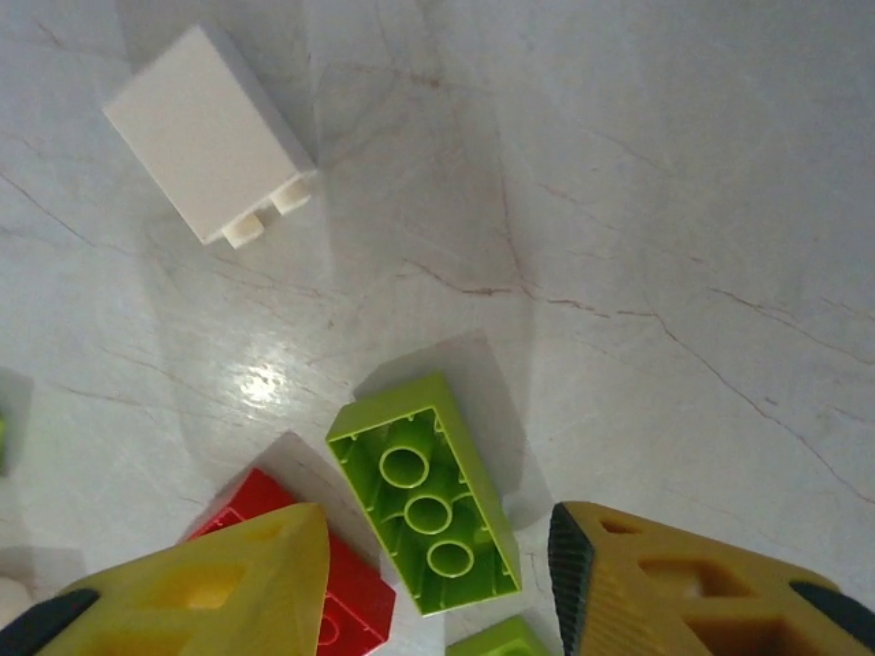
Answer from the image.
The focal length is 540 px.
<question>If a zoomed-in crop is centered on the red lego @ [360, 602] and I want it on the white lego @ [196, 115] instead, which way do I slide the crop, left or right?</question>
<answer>left</answer>
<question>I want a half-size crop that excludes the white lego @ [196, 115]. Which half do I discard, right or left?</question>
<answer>left</answer>
